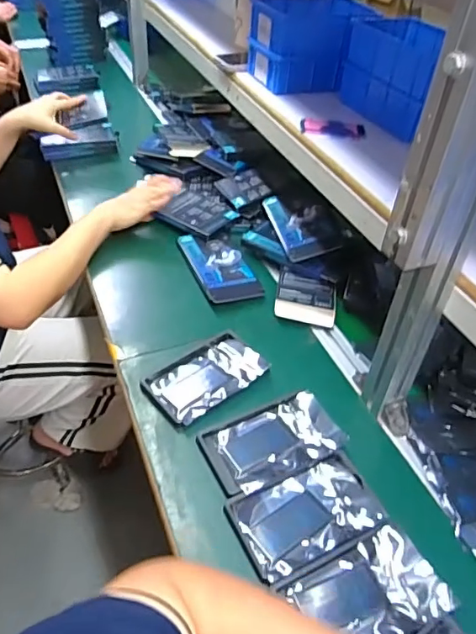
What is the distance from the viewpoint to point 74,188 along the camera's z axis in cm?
117.0

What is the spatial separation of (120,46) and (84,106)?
796 millimetres

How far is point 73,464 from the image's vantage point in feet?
4.13

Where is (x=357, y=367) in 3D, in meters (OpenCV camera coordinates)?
(0.173, 0.074, 0.729)

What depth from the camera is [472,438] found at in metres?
0.64

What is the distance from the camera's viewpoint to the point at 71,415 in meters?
1.16

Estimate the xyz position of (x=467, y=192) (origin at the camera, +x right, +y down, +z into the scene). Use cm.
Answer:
(20.5, -11.1, 45.2)

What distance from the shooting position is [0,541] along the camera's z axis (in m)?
1.29

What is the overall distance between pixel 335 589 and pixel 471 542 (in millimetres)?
169

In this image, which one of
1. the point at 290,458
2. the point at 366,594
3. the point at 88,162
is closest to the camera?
the point at 366,594

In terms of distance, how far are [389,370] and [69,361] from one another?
2.037ft

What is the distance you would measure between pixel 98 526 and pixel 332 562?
0.90 metres

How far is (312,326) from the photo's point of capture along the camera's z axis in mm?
790

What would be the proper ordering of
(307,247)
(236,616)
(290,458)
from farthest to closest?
(307,247)
(290,458)
(236,616)

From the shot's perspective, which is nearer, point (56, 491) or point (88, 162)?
point (88, 162)

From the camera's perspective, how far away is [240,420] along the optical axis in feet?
2.12

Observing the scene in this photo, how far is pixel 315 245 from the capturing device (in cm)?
82.8

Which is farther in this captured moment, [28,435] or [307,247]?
[28,435]

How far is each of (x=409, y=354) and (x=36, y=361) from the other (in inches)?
26.96

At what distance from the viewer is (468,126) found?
0.40 meters

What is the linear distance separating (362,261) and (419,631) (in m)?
0.52

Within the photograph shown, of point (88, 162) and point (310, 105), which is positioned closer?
point (310, 105)

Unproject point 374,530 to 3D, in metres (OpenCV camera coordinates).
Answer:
(0.146, 0.228, 0.539)
